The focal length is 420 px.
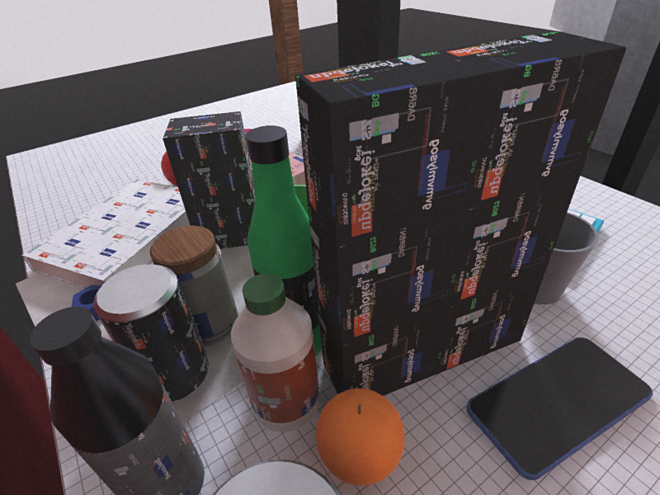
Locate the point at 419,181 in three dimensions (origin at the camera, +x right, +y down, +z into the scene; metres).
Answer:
(0.055, -0.041, 0.255)

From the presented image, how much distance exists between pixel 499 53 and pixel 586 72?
5.4 centimetres

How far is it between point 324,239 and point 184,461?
7.50 inches

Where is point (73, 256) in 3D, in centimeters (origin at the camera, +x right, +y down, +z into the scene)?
(-32.9, 1.1, 53.5)

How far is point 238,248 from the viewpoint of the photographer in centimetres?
57.5

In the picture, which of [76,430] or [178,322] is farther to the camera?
[178,322]

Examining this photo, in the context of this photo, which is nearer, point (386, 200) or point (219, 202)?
point (386, 200)

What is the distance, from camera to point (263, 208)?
327 millimetres

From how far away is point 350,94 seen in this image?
0.700ft

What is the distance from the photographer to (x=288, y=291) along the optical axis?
1.185 feet

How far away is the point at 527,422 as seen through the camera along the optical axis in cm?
35.4

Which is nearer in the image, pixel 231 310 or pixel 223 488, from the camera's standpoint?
pixel 223 488

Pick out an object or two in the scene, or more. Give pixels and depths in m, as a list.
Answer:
- bottle (276, 355): 0.304 m
- box (442, 196): 0.270 m
- phone (557, 406): 0.364 m

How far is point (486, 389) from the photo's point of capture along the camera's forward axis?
38.1 cm

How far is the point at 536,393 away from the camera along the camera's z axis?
0.374m

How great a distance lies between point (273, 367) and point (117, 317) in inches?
4.98

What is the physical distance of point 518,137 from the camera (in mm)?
265

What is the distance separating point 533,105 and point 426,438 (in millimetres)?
273
